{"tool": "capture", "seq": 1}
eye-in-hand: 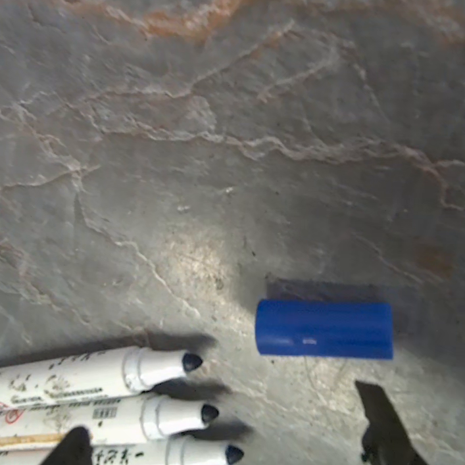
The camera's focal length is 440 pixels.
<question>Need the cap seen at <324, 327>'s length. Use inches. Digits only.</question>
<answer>1.3</answer>
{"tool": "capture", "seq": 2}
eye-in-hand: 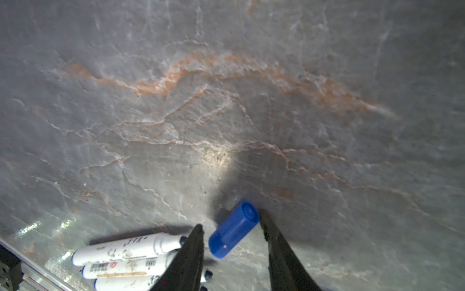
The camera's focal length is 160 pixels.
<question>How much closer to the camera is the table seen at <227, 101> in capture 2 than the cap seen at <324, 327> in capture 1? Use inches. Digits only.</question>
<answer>1.3</answer>
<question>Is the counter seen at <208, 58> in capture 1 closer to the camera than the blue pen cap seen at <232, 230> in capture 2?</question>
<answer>No</answer>
